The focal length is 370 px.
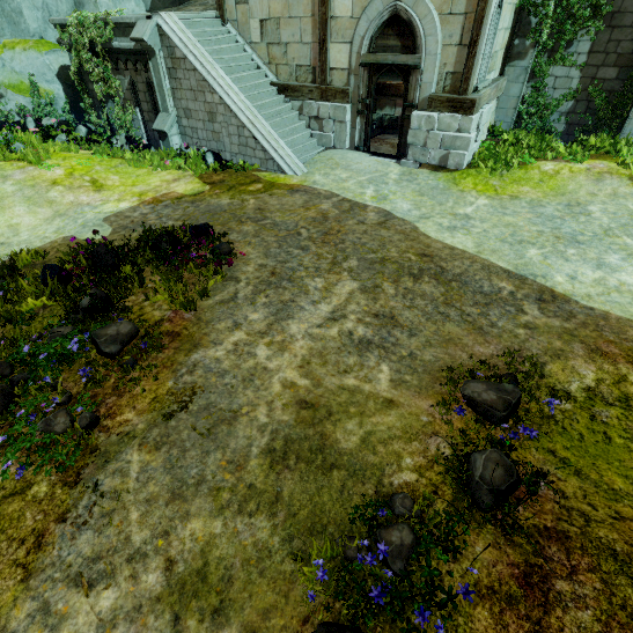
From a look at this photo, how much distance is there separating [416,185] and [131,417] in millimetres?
8917

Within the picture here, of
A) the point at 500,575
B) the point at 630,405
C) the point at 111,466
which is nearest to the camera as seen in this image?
the point at 500,575

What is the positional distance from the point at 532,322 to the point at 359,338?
2803mm

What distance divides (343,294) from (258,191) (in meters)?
5.05

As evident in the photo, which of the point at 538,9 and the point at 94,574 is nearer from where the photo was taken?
the point at 94,574

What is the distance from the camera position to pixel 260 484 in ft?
12.7

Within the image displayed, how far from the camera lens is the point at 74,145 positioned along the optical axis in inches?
468

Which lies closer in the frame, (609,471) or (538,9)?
(609,471)

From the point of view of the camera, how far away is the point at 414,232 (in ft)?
26.5

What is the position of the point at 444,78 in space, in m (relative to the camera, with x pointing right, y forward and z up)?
(3.36, 9.73, 6.29)

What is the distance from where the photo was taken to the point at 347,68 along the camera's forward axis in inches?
427

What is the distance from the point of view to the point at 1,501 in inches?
145

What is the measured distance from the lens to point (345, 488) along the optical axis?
3.83 metres

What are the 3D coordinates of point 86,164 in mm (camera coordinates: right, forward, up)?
(-6769, 10491, 4463)

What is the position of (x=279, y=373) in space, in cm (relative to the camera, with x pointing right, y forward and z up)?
(-51, 500, -76)

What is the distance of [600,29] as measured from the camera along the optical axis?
10.7 metres

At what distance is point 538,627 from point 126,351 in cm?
530

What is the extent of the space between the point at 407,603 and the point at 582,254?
707 centimetres

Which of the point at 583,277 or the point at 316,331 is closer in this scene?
the point at 316,331

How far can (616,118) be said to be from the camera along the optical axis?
38.1ft

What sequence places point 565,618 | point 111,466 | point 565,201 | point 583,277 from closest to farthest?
point 565,618, point 111,466, point 583,277, point 565,201

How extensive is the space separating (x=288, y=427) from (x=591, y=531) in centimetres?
297

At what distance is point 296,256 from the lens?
7.32m
